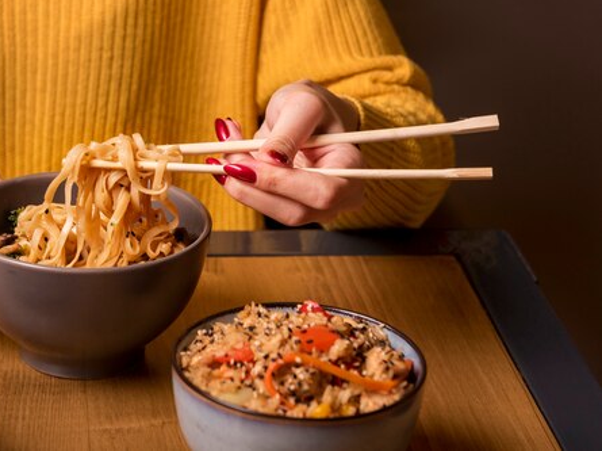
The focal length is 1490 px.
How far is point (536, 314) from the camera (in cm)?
87.5
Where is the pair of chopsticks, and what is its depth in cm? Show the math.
Position in the image: (341, 140)
Opposite edges: (94, 164), (495, 127)
Apparent span = sqrt((495 - 94)^2 + (164 - 127)^2) = 403 px
Real span: about 21.6 cm
Depth = focal length * real span / apparent span = 1490 * 21.6 / 403 = 79.9 cm
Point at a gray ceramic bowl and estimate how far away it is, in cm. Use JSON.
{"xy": [75, 295], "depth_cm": 74.7}
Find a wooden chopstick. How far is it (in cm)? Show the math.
Position in the image: (323, 172)
Opposite edges: (92, 164), (490, 176)
Apparent span = sqrt((490 - 92)^2 + (176 - 164)^2) = 398 px
Real span: about 21.1 cm
Depth = focal length * real span / apparent span = 1490 * 21.1 / 398 = 79.0 cm
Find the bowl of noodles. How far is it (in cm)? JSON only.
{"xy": [84, 259], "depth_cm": 82.9}
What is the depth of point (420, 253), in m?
0.955
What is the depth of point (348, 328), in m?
0.733
